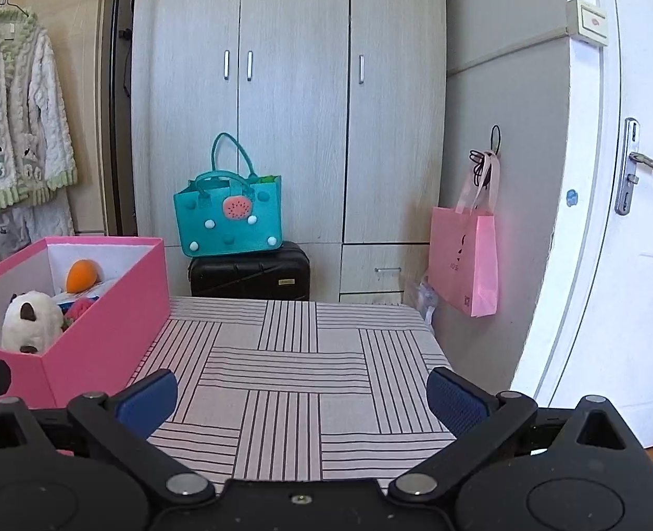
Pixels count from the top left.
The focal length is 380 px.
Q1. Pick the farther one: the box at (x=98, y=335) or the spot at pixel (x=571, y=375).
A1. The spot at pixel (x=571, y=375) is the farther one.

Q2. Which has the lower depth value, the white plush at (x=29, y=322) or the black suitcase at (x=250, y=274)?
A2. The white plush, by the look of it.

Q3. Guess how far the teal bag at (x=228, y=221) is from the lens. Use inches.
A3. Close to 42.5 inches.

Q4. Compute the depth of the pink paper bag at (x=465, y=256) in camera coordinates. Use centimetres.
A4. That's 99.7 centimetres.

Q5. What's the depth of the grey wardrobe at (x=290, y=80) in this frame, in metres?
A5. 1.138 metres, roughly.

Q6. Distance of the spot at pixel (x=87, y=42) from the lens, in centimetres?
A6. I'd say 103.4 centimetres.

